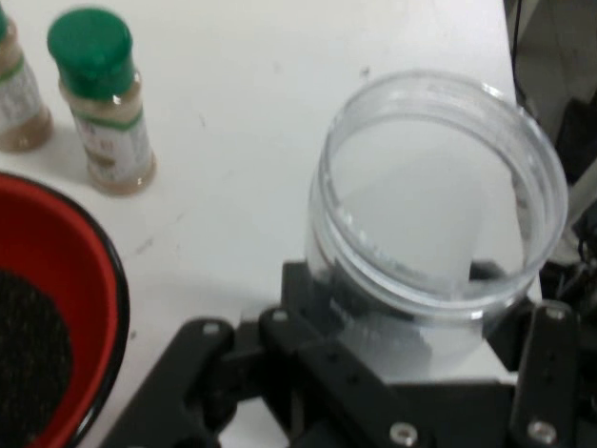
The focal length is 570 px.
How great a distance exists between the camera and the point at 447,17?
1.455ft

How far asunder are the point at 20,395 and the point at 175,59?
234 millimetres

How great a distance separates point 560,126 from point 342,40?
852 millimetres

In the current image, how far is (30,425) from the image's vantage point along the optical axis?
0.259 m

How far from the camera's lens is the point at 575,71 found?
1.215 meters

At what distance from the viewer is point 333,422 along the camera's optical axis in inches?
4.12

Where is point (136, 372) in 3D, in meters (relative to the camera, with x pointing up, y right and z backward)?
(-0.073, -0.079, -0.284)

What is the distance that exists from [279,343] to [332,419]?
0.097 feet

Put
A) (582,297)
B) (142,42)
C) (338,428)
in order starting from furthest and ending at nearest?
(582,297)
(142,42)
(338,428)

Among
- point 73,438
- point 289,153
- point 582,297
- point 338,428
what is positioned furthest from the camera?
point 582,297

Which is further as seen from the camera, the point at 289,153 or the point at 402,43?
the point at 402,43

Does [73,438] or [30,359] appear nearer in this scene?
[73,438]

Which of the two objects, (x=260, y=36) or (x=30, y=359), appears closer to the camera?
(x=30, y=359)

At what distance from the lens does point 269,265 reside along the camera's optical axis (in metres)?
0.321

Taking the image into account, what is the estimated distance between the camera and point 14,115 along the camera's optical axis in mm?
319

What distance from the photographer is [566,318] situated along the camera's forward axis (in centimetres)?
13.9

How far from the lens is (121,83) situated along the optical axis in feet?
0.875

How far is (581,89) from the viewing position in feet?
3.906

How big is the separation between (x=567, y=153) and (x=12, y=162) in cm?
98.3

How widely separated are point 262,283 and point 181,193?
0.075 m

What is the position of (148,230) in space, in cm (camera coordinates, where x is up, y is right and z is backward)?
(-0.3, -8.5, -32.5)

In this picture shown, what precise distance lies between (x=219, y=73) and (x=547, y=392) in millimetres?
328

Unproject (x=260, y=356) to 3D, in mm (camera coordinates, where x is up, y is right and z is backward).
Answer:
(-32, -9, -138)
